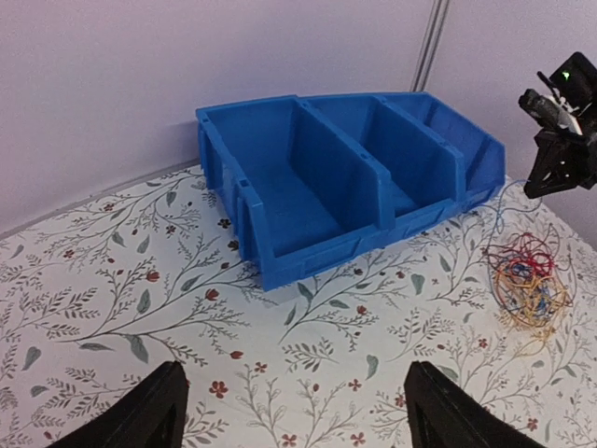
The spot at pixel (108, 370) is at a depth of 25 centimeters.
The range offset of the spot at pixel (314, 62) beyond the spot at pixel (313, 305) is 21 centimeters.
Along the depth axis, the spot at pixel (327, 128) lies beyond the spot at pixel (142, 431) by 32 centimeters.
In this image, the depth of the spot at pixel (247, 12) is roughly 40 centimeters.
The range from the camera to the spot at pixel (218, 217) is 42 centimeters.
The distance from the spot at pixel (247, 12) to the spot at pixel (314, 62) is 18 centimeters.
